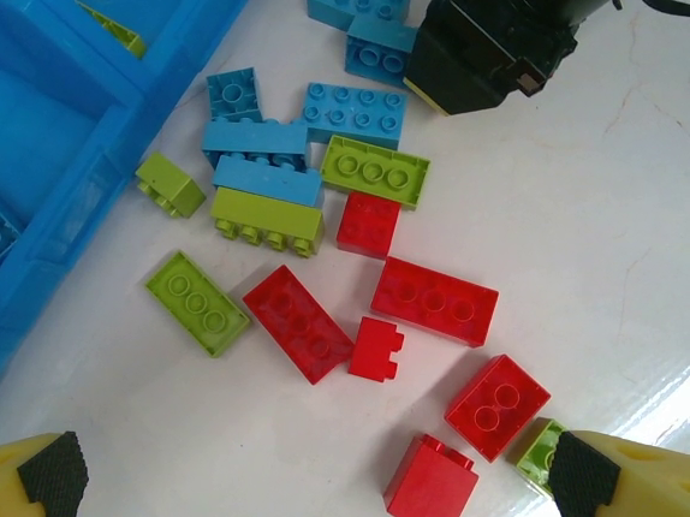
The arm sets a ruler down so it separates the small yellow-green plastic brick at <165, 182> from the yellow-green lego at <283, 224>. Which side of the ruler is the small yellow-green plastic brick at <165, 182> on in the image, right or left?
Left.
If this image were mirrored top-to-bottom, would the small yellow-green plastic brick at <165, 182> then be to the right or left of the red lego at <314, 342>?
Left.
With a gradient filter shading the lower part of the frame, which of the small yellow-green plastic brick at <165, 182> or the red lego at <314, 342> receives heavier shading?
The red lego.
